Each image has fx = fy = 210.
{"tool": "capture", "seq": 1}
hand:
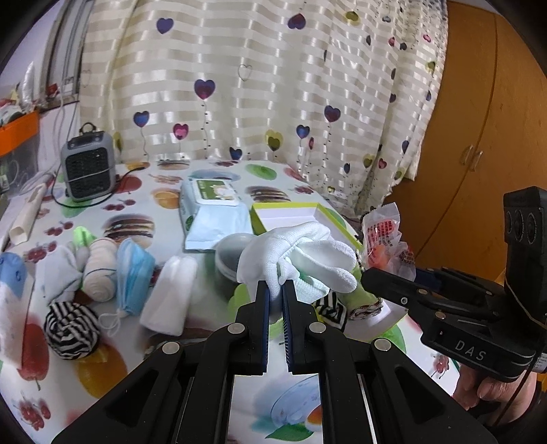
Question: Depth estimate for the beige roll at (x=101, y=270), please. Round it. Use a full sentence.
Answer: Measured from the camera, the beige roll at (x=101, y=270) is 0.17 meters away.

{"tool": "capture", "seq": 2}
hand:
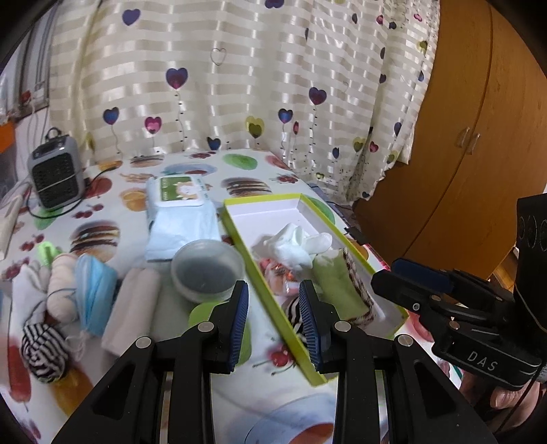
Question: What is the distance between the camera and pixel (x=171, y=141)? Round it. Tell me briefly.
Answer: The z-distance from the camera to pixel (x=171, y=141) is 0.51 meters.

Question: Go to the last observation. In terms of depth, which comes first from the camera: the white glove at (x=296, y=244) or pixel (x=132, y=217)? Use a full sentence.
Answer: The nearer to the camera, of the white glove at (x=296, y=244) and pixel (x=132, y=217), is the white glove at (x=296, y=244).

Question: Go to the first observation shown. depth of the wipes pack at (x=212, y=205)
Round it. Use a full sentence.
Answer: From the lens, the wipes pack at (x=212, y=205) is about 0.27 meters away.

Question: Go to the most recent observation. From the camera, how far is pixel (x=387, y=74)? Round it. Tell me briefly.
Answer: Looking through the camera, pixel (x=387, y=74) is about 0.58 meters away.

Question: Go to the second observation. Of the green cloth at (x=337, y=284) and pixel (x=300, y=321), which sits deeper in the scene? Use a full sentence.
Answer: In terms of distance to the camera, between the green cloth at (x=337, y=284) and pixel (x=300, y=321) the larger belongs to the green cloth at (x=337, y=284).

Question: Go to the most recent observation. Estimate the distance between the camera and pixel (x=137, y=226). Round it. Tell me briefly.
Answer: The range from the camera to pixel (x=137, y=226) is 0.28 meters.

